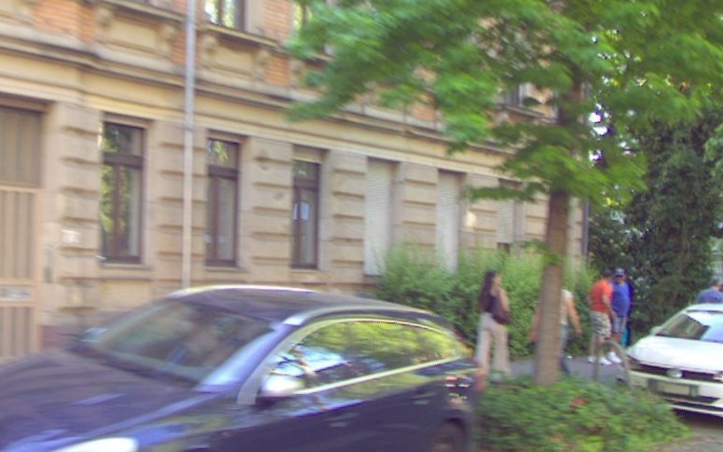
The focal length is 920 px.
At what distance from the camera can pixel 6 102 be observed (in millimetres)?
11424

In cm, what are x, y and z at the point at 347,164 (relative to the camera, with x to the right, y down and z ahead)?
(-30, -103, 1667)

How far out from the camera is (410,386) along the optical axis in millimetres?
6654

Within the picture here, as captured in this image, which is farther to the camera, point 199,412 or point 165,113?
point 165,113

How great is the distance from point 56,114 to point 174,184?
7.25 ft

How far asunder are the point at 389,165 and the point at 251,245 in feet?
13.8

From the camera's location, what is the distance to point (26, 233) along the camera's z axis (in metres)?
11.7

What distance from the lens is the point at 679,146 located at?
88.9 feet

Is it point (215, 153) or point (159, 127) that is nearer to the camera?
point (159, 127)

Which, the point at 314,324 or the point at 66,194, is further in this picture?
the point at 66,194

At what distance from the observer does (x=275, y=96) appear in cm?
1501

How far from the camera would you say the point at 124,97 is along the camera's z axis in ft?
41.5

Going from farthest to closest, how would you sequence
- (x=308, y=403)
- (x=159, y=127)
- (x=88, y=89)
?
(x=159, y=127) > (x=88, y=89) > (x=308, y=403)

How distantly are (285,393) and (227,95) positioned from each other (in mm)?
9482

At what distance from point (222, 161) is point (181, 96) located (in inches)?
89.3

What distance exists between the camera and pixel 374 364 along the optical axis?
7246 mm

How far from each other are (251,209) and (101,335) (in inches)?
340

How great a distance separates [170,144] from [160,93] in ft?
2.36

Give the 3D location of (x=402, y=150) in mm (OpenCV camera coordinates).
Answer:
(696, -1339, 17988)

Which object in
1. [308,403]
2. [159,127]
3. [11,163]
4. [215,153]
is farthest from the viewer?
[215,153]

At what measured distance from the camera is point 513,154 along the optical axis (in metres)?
11.5

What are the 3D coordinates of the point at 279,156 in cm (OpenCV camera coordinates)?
(-137, -111, 1526)

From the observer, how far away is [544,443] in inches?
345
